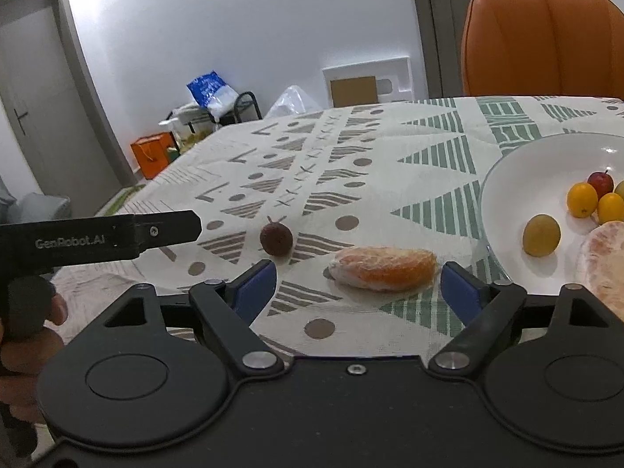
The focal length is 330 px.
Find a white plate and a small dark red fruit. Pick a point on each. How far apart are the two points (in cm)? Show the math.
White plate: at (502, 178), depth ≈ 21.6 cm
Small dark red fruit: at (276, 238), depth ≈ 24.0 cm
Offset in the image plane ≈ 16.9 cm
Depth offset = 24.0 − 21.6 = 2.4 cm
Distance = √(offset in the image plane² + depth offset²) = √(16.9² + 2.4²) = 17.1 cm
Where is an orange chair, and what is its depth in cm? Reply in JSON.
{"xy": [559, 46], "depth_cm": 57.4}
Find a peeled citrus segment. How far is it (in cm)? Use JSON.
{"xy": [383, 268], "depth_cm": 19.4}
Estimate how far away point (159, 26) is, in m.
1.696
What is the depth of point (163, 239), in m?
0.162
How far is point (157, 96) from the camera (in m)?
2.012
